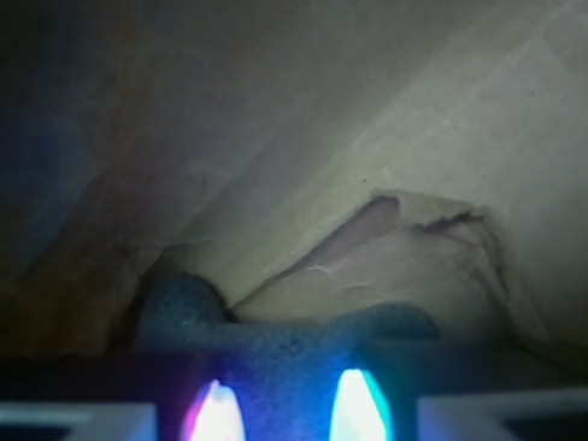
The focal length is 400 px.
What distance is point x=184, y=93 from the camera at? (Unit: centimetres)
~7.7 centimeters
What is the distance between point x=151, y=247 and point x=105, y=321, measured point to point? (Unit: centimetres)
~1.8 centimeters
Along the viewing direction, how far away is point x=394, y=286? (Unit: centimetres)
~7.6 centimeters
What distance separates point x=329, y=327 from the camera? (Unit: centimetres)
~7.5 centimeters
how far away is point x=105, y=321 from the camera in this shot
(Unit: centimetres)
~8.0 centimeters
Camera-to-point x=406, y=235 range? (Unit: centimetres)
~7.7 centimeters
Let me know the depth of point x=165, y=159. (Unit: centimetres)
~7.9 centimeters
